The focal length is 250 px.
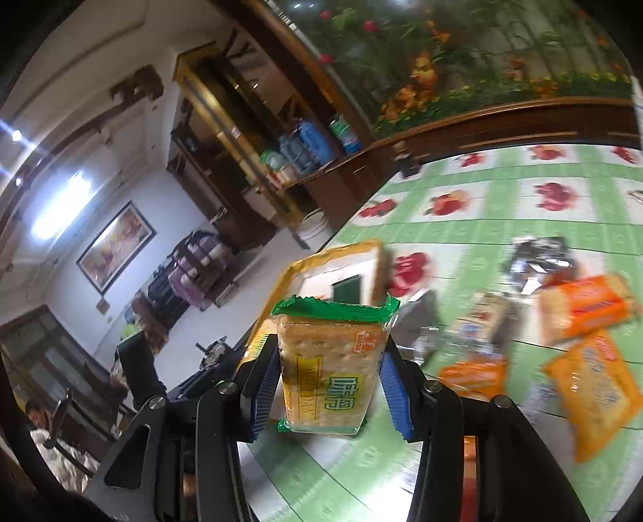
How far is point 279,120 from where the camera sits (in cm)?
192.2

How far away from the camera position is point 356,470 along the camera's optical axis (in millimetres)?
173

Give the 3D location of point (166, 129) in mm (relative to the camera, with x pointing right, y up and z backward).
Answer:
(-2584, 2365, -2790)

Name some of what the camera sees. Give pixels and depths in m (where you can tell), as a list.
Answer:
- orange snack packs (586, 310)
- fruit-print tablecloth (481, 225): 0.308 m

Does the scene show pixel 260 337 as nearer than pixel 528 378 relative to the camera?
No

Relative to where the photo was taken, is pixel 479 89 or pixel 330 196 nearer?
pixel 479 89

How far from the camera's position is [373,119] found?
1.273m

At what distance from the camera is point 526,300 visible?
0.191 metres

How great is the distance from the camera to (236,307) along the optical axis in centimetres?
266.0

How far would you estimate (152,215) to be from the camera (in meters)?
3.829

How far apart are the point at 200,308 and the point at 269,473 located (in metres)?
3.577

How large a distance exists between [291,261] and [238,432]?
8.704ft

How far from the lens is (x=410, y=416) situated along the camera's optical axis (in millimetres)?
66

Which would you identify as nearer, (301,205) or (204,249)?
(301,205)

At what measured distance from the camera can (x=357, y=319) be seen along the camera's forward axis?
0.324 feet

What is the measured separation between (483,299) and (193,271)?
3190 mm

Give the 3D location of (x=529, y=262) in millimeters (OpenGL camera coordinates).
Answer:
(202, 14, -188)

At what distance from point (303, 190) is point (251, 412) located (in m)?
2.198
